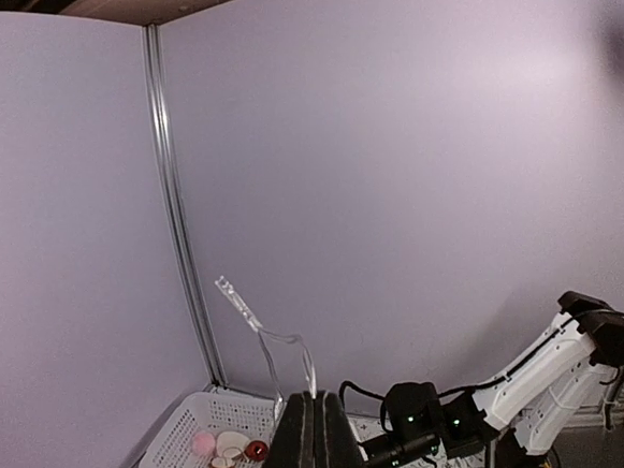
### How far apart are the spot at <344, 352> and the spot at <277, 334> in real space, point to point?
16.4 cm

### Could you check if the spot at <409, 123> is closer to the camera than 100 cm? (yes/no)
Yes

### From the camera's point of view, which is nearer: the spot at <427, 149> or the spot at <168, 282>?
The spot at <427, 149>

